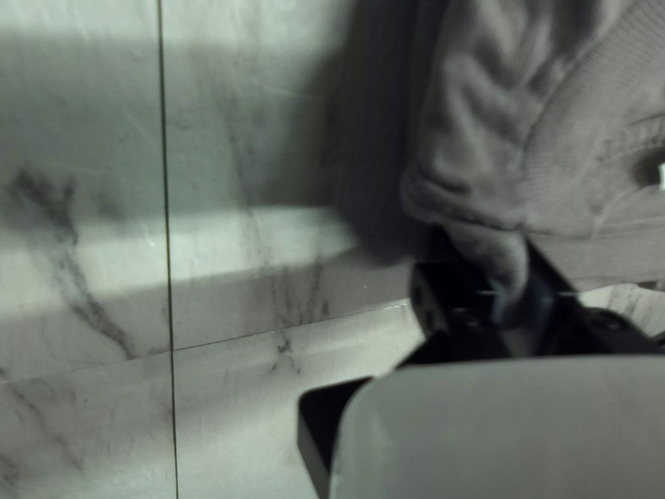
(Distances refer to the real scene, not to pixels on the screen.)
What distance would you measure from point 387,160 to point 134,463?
149mm

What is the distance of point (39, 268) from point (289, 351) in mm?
93

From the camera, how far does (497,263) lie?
134 mm

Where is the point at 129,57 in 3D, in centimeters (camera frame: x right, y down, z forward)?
(-4.2, -3.9, 9.6)

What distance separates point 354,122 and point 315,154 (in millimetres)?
13

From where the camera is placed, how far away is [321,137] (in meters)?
0.129

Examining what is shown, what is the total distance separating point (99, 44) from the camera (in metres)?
0.092

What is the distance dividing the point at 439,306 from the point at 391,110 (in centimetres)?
5.3

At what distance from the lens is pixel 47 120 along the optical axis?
0.096 m

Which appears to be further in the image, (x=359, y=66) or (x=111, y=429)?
(x=111, y=429)

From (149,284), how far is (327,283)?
6.0 cm

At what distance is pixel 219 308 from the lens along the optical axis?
15.2 centimetres

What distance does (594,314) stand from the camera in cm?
12.4

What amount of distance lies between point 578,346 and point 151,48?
0.114m

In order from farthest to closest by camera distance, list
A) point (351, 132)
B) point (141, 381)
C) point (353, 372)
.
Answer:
point (353, 372) → point (141, 381) → point (351, 132)

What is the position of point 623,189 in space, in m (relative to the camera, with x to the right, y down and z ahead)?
(0.085, -0.018, 0.155)

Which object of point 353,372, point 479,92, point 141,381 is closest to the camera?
point 479,92

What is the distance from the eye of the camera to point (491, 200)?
125mm

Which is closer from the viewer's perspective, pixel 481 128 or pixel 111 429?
pixel 481 128

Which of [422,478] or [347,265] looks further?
[347,265]

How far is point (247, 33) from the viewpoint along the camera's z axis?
0.104 meters

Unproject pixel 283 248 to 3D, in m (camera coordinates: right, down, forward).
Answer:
(-0.015, 0.000, 0.148)

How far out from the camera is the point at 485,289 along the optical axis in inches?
4.97
